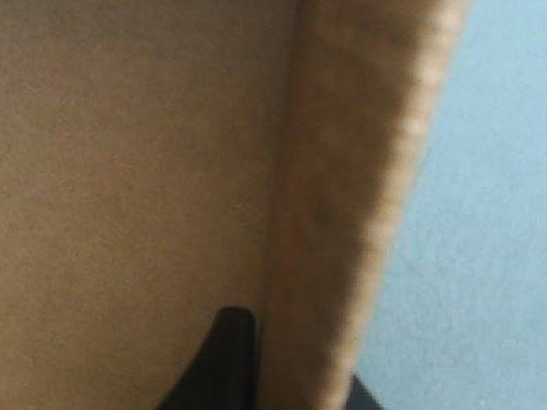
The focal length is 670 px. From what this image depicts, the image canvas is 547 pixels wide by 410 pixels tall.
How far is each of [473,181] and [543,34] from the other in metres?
0.094

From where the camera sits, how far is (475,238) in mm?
342

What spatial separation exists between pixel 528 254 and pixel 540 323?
0.034m

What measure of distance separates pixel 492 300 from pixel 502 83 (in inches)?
4.57

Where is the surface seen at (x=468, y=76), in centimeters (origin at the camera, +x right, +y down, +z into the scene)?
(10.5, -6.9, 36.2)

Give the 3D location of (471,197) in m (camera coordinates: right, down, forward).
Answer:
(0.102, -0.004, 0.347)

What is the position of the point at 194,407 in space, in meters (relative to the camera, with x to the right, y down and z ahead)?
(-0.010, 0.026, 0.086)

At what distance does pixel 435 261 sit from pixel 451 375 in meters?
0.055

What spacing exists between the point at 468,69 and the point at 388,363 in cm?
16.1

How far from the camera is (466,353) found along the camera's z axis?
0.330m

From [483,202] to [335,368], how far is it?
0.282 m

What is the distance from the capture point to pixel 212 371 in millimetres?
95

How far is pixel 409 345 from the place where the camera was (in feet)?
1.086

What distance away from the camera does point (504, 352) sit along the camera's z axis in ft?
1.085

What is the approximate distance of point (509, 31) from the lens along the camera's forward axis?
0.369 meters

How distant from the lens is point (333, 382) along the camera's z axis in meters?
0.084

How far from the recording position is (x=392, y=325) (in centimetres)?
33.3

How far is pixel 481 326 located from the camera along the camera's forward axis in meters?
0.333
